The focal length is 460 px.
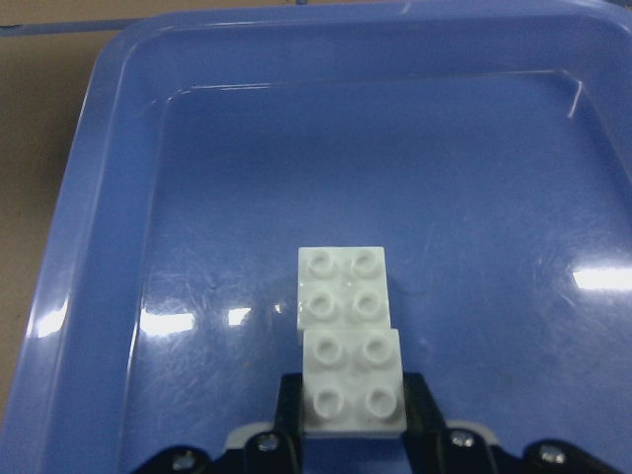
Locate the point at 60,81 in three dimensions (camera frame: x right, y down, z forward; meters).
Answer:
(-0.139, -0.084, 0.248)

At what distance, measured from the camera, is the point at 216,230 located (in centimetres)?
19.8

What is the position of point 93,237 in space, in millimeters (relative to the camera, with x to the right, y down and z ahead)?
(-82, 0, 167)

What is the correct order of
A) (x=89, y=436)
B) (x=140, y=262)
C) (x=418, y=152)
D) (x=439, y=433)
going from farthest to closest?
1. (x=418, y=152)
2. (x=140, y=262)
3. (x=89, y=436)
4. (x=439, y=433)

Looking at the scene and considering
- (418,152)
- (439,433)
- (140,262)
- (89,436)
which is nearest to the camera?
(439,433)

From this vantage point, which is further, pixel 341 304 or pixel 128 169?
pixel 128 169

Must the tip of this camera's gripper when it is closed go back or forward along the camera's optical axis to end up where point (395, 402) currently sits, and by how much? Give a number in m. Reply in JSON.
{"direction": "back", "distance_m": 0.022}

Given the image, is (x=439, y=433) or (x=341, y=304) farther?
(x=341, y=304)

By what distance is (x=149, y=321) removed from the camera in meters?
0.18

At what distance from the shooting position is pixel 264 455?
107mm

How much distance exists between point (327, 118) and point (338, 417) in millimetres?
146

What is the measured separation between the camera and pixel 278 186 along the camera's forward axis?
21.0 centimetres

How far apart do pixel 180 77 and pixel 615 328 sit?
22.6 cm

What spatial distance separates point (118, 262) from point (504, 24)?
21.1 cm

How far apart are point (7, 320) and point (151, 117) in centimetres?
11.0

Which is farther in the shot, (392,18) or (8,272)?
(392,18)

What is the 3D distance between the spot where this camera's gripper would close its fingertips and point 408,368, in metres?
0.03

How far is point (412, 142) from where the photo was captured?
222 mm

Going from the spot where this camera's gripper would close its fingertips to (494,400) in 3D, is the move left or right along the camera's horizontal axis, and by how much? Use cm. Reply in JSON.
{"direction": "right", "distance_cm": 5.1}

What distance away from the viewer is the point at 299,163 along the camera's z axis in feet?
0.71

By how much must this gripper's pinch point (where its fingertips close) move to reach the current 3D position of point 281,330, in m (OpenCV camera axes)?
(-0.026, -0.022, 0.016)

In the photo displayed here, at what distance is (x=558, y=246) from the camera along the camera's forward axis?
19.3 cm

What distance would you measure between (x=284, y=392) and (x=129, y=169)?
0.12 metres

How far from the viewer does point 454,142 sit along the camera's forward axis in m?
0.22

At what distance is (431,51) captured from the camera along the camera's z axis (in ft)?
0.77

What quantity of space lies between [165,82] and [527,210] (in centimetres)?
18.5

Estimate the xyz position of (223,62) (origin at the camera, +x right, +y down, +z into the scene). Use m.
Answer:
(-0.048, -0.088, 0.233)
